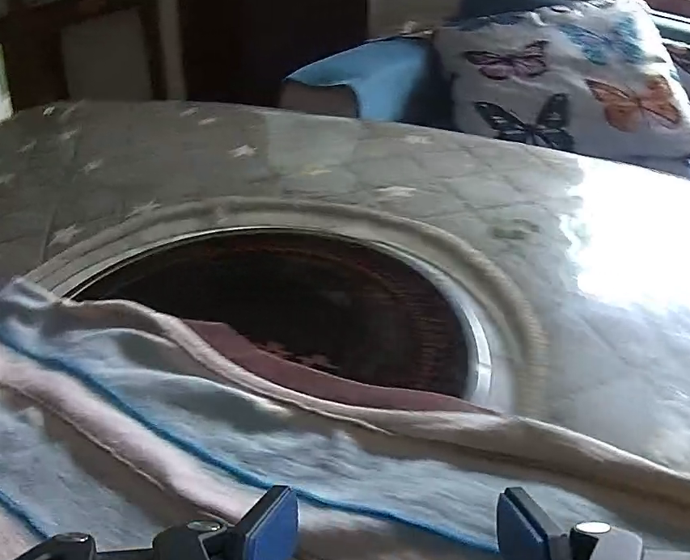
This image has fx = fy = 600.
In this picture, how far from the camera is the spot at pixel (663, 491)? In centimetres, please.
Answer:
~17.1 cm
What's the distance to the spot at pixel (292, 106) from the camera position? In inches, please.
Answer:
~50.7 in
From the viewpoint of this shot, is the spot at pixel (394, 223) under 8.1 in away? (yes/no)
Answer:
no
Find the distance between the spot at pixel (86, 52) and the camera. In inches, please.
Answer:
~100.1 in
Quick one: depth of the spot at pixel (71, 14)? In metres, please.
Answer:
~1.995 m
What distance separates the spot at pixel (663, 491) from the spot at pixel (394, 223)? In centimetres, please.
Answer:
~24.4 cm
